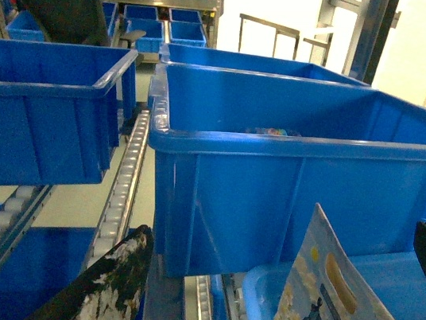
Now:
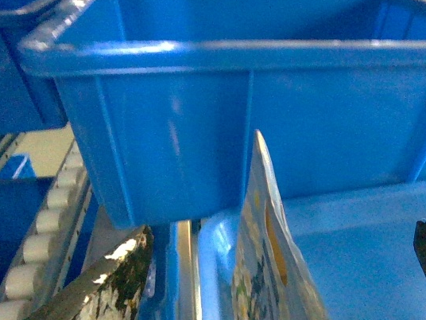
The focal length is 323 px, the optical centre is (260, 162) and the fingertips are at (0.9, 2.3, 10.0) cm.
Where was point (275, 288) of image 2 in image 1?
[338, 318]
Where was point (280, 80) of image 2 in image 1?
[321, 166]
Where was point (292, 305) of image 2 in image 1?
out of view
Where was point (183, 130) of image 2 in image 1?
[246, 199]
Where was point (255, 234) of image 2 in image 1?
[310, 281]
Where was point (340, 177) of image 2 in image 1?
[354, 245]
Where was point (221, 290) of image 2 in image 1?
out of view
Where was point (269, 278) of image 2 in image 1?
[329, 313]
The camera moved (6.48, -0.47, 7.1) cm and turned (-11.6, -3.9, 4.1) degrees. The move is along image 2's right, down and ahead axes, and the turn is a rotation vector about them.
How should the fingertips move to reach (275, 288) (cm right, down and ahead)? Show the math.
Same point in image 1: (338, 318)
Lens distortion: small
With the camera's turn undone = (338, 318) rotated by (11.6, 3.9, -4.1) degrees = (364, 240)
Shift in x = 364 - 275 = 89 px
Pixels from centre = 364 - 260 = 104 px
Depth = (focal length * move right - pixels from centre * move ahead) / shift = (323 * 6.48 - 104 * 7.1) / 89 = (2093.04 - 738.4) / 89 = 1354.64 / 89 = 15.2 cm
Right of the camera = (x - centre x) * depth / focal length = (275 - 260) * 15.2 / 323 = 0.7 cm
Down from the camera = (y - centre y) * depth / focal length = (288 - 162) * 15.2 / 323 = 5.9 cm
From the fingertips = (right, down, depth) - fingertips = (0.7, 5.9, 15.2) - (0.9, 2.3, 10.0) = (-0.2, 3.6, 5.2) cm
Between the fingers? no
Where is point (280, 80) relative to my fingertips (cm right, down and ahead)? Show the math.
Same point in image 1: (321, 166)
Lens distortion: small
With the camera's turn undone = (321, 166) rotated by (11.6, 3.9, -4.1) degrees = (343, 94)
Shift in x = 343 - 280 = 63 px
Pixels from centre = 343 - 260 = 83 px
Depth = (focal length * move right - pixels from centre * move ahead) / shift = (323 * 6.48 - 83 * 7.1) / 63 = (2093.04 - 589.3) / 63 = 1503.74 / 63 = 23.9 cm
Right of the camera = (x - centre x) * depth / focal length = (280 - 260) * 23.9 / 323 = 1.5 cm
Down from the camera = (y - centre y) * depth / focal length = (80 - 162) * 23.9 / 323 = -6.1 cm
From the fingertips = (right, down, depth) - fingertips = (1.5, -6.1, 23.9) - (0.9, 2.3, 10.0) = (0.6, -8.4, 13.9) cm
Between the fingers? no
